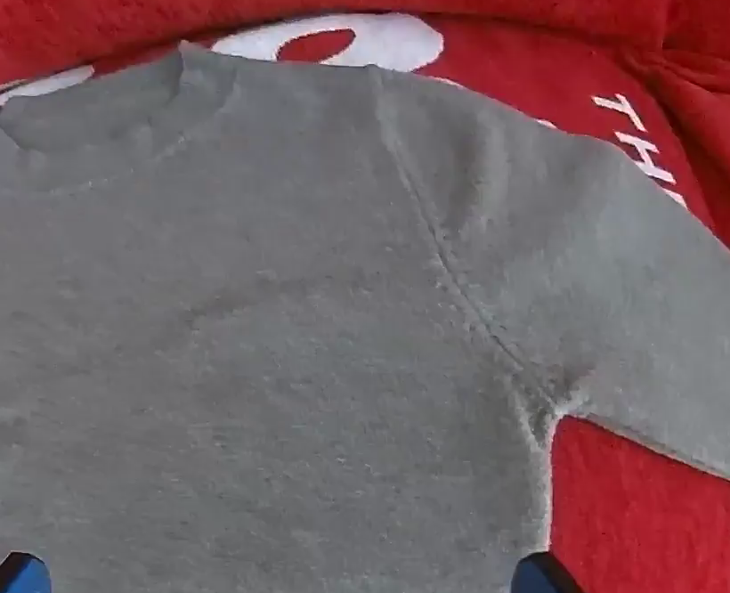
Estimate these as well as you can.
### i need the depth for the surface at (590, 517)
8.2 in

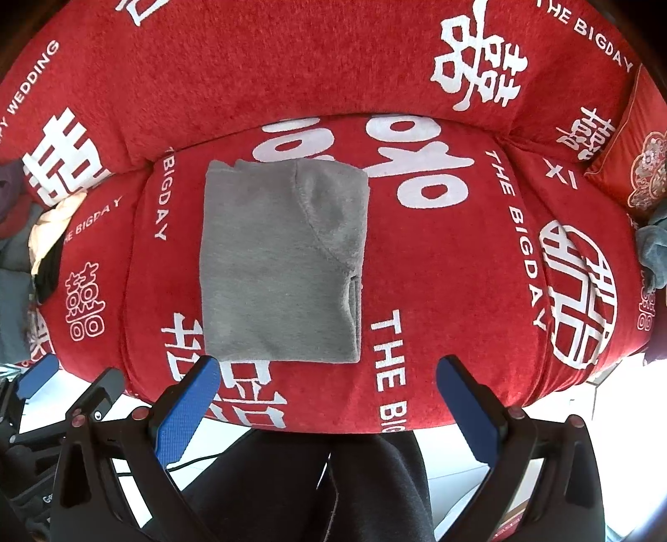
### i need the depth for the surface at (358, 267)
11.8 in

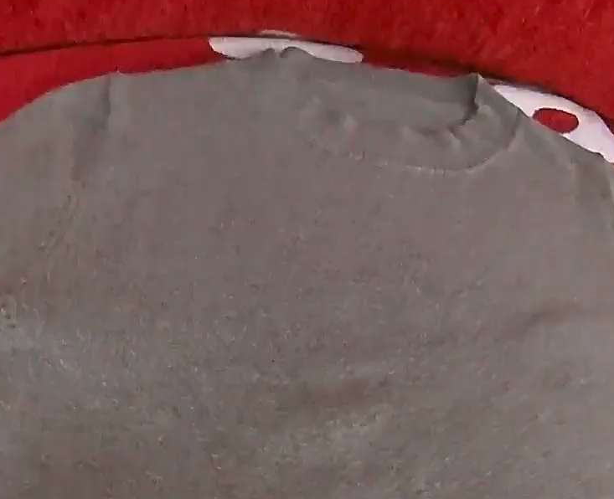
### i need the depth for the surface at (477, 257)
10.4 in

